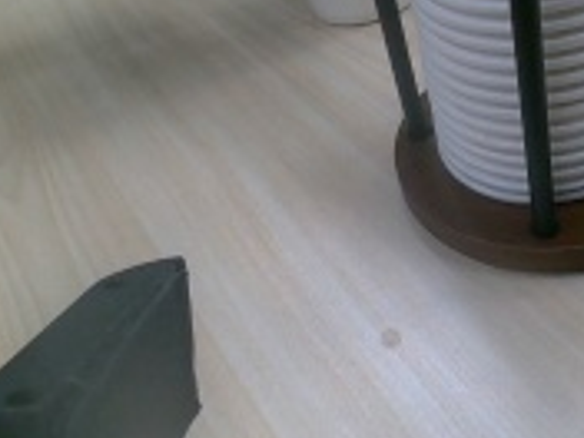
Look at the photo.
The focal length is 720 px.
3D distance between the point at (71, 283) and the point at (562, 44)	19 cm
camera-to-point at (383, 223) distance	24 cm
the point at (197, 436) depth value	21 cm
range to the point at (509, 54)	18 cm
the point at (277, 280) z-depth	24 cm
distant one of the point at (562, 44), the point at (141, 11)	The point at (141, 11)
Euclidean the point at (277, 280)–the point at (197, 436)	6 cm
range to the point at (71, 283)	27 cm
